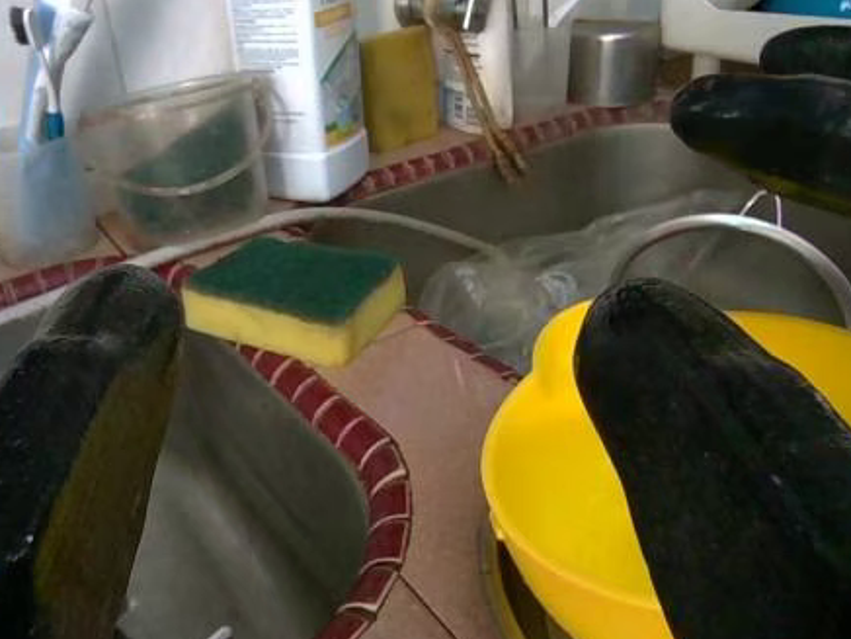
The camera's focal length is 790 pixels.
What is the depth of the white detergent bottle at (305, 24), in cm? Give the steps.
True size ≈ 8.5 cm
Opposite edges: (230, 29), (357, 21)
Apparent size = √((357 − 230)² + (29 − 21)²) = 127 px
Depth = focal length × true size / apparent size = 790 × 8.5 / 127 = 52.9 cm
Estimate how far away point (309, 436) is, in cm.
34.4
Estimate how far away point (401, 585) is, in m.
0.247
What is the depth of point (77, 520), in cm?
6.4
